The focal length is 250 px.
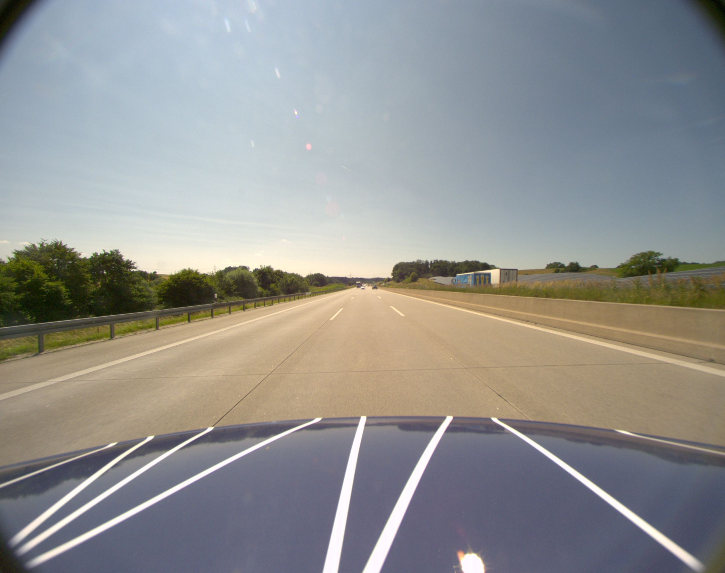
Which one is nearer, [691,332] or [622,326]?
[691,332]

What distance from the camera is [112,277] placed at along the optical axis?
4364 centimetres

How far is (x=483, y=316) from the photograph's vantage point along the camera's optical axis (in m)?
12.2

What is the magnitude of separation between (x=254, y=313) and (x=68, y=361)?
34.7 feet

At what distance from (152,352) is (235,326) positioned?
436 cm

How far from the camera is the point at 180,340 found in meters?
8.67

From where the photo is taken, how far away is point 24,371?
574cm

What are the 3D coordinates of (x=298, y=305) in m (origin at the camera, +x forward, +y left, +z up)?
(22.97, 5.89, -1.47)

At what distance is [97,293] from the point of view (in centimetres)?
3829

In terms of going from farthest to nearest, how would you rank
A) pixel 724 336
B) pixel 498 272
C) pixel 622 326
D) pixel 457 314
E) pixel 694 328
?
pixel 498 272, pixel 457 314, pixel 622 326, pixel 694 328, pixel 724 336

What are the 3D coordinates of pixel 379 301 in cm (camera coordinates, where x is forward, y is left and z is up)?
(2558, -153, -119)

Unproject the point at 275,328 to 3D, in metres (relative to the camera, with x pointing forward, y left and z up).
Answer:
(10.62, 3.70, -1.63)

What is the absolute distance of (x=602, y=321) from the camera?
658 cm

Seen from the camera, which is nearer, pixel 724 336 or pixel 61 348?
pixel 724 336

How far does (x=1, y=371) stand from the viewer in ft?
19.0

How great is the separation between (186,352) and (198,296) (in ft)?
153

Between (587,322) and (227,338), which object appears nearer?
(587,322)

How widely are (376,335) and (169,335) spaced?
806cm

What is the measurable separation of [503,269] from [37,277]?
195 feet

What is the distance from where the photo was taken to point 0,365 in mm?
6396

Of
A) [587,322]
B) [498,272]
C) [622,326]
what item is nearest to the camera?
[622,326]

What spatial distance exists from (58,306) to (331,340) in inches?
1747

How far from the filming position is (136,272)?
1829 inches
